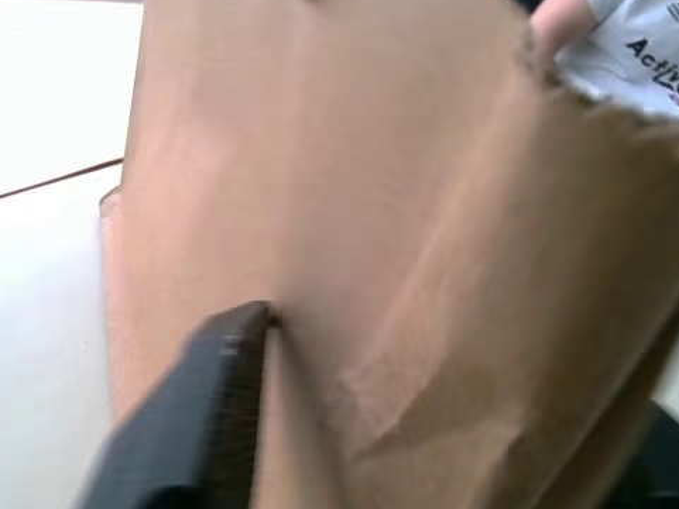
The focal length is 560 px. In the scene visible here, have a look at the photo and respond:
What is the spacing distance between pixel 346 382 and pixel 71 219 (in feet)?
0.613

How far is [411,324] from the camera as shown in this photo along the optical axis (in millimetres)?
68

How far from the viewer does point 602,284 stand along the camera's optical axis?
0.209 ft

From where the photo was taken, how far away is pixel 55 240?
214 mm

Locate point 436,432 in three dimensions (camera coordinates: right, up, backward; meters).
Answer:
(0.011, -0.020, -0.063)

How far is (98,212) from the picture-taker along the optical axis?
234 millimetres

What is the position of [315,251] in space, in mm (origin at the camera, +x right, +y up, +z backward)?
(-4, 0, -90)

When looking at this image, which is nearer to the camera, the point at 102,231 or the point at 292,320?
the point at 292,320

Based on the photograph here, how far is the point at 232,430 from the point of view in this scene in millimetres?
64

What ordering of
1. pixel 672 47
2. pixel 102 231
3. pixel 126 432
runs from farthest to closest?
pixel 672 47
pixel 102 231
pixel 126 432

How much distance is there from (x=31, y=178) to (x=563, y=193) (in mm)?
241

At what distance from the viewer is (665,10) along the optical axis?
0.746 metres

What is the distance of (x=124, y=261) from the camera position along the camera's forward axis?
196 mm

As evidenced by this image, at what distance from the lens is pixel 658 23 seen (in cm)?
75.2

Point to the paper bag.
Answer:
(439, 229)

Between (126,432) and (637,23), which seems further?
(637,23)

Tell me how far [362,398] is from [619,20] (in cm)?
86.0
